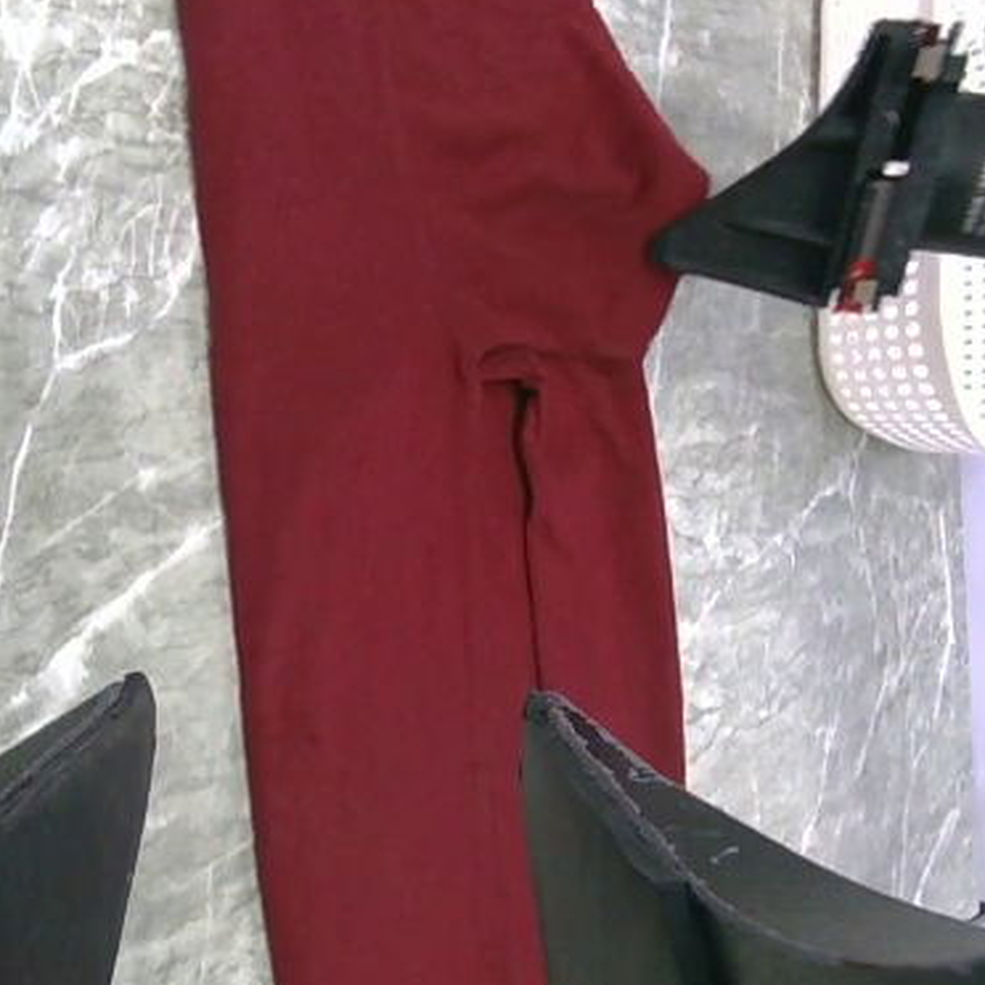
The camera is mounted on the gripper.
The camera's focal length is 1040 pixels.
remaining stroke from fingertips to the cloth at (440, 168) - 31.8 centimetres.
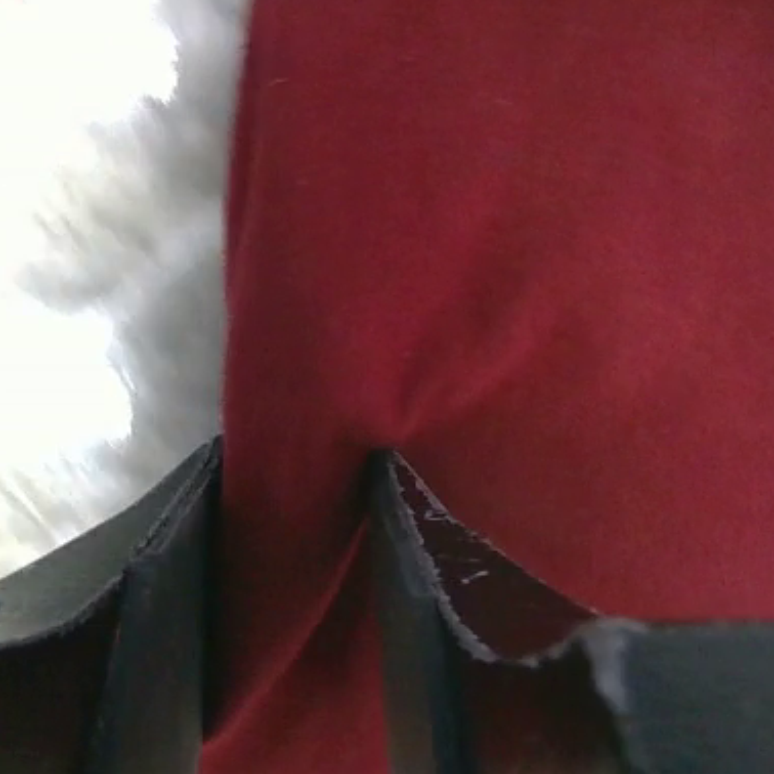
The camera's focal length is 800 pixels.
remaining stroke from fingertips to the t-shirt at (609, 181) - 3.5 centimetres.
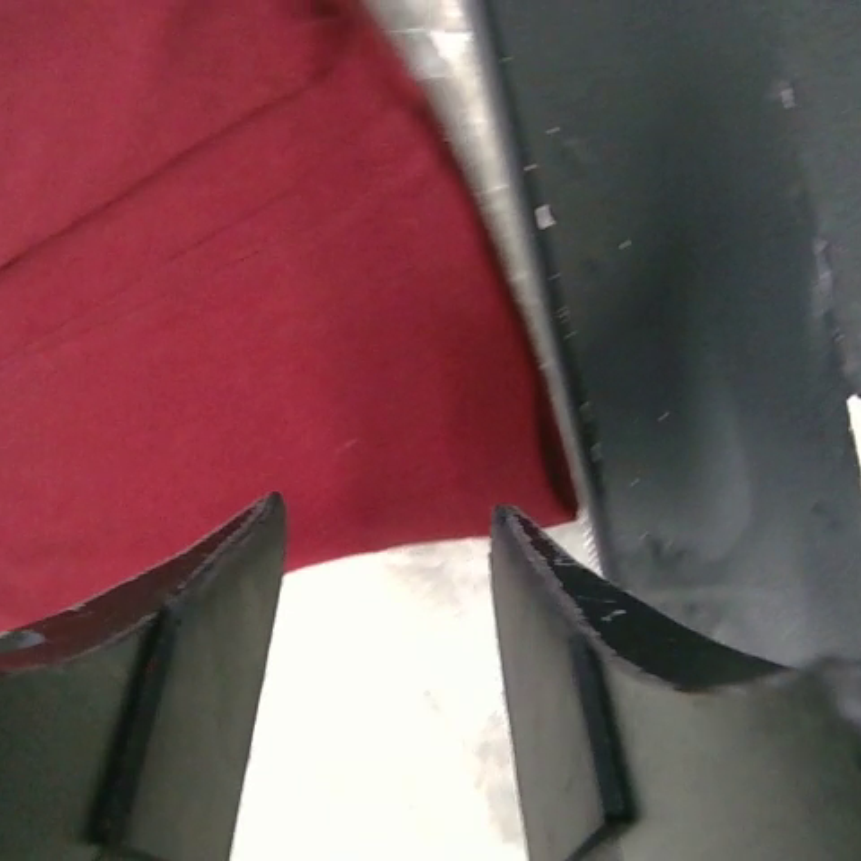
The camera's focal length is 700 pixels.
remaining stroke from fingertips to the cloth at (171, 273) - 11.8 centimetres.
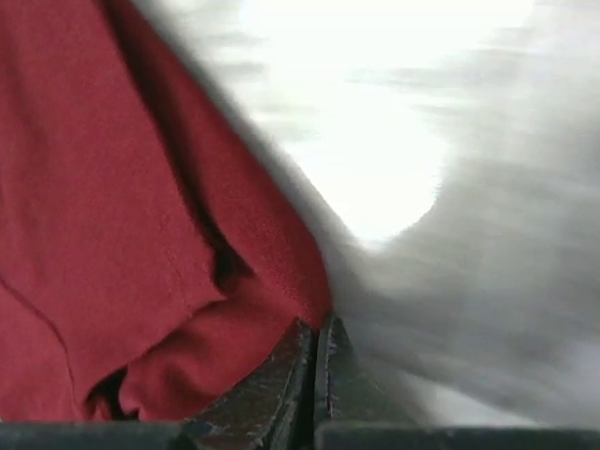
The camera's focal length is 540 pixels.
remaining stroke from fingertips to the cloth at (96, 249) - 3.2 centimetres.
